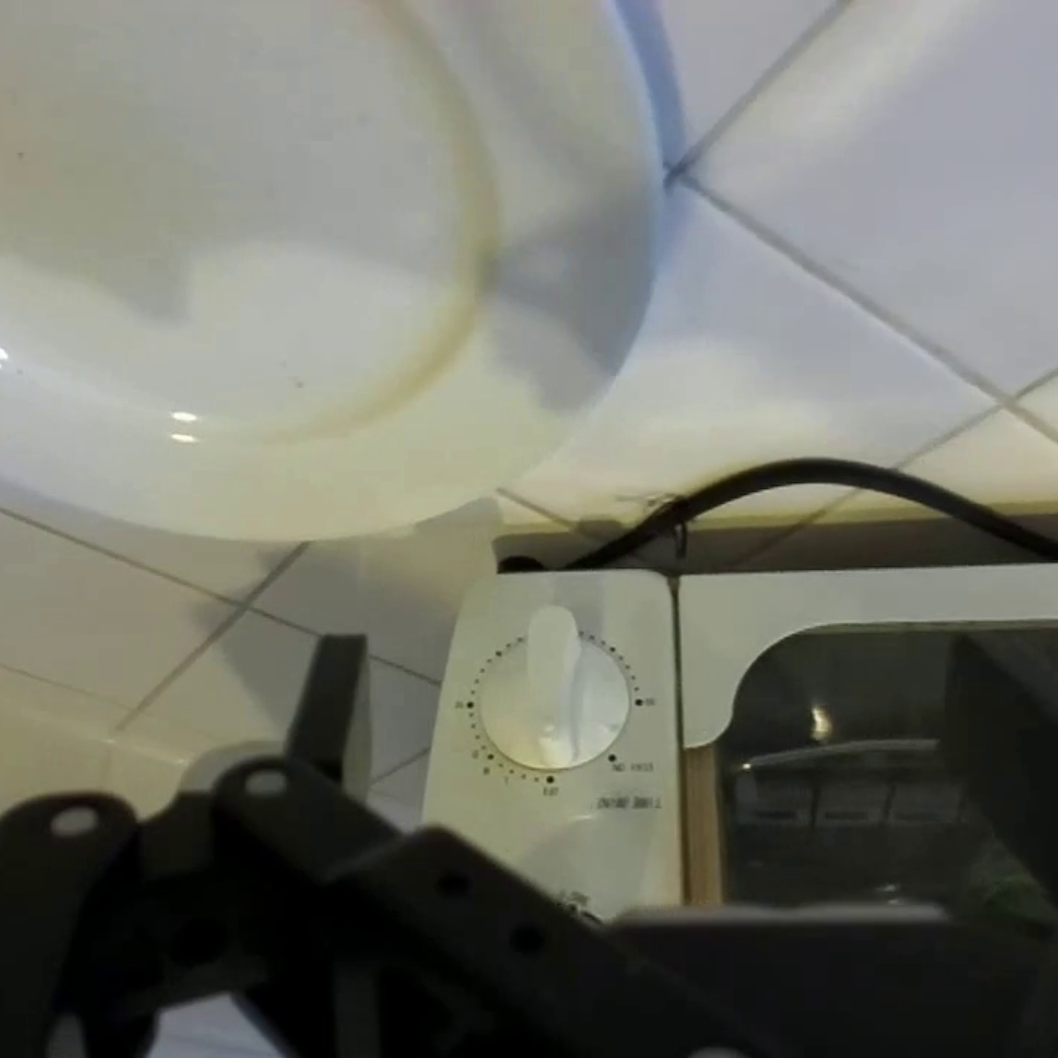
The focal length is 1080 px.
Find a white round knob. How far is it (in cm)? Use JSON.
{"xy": [551, 695], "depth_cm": 27.2}
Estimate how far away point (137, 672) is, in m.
0.439
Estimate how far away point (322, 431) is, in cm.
28.4
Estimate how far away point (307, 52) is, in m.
0.202
